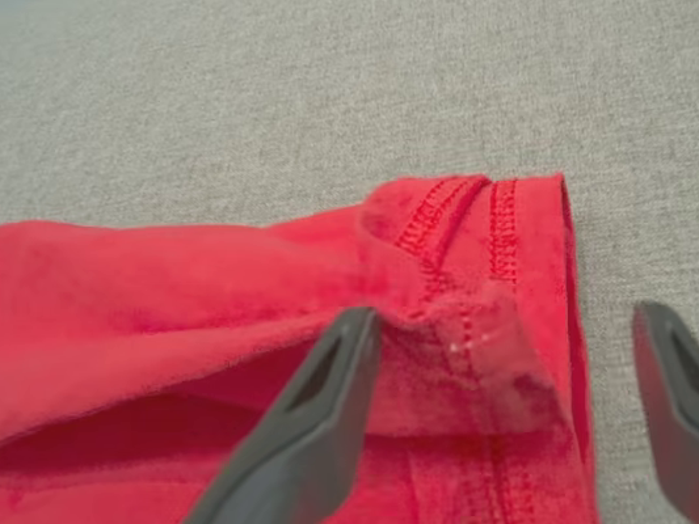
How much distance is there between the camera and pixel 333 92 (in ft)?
0.809

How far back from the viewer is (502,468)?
5.07 inches

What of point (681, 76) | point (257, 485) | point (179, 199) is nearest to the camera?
point (257, 485)

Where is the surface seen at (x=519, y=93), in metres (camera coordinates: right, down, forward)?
(0.057, -0.057, 0.211)

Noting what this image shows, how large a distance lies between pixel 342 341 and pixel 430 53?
171 millimetres

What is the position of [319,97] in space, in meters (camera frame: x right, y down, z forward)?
(-0.010, -0.061, 0.248)

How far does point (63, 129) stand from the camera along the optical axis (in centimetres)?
30.1

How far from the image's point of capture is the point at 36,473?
178 mm

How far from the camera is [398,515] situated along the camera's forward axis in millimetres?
141

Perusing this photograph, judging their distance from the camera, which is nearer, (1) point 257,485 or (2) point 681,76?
(1) point 257,485

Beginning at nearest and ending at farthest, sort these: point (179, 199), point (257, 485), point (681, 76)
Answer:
point (257, 485)
point (681, 76)
point (179, 199)

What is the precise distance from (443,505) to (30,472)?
109 mm

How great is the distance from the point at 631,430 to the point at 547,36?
149mm

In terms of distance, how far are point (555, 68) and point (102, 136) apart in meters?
0.183

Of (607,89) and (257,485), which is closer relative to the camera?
(257,485)

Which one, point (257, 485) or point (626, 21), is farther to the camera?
point (626, 21)

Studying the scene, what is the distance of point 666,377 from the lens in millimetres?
84

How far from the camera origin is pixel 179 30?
324mm

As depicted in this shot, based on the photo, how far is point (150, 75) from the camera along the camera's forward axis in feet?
1.000

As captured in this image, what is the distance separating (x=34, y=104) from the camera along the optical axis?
32.6 cm

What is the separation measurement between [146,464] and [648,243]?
0.138 metres

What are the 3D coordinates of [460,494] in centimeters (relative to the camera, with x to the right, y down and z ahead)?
(2.3, 4.9, 13.2)

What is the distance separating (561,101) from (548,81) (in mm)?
12
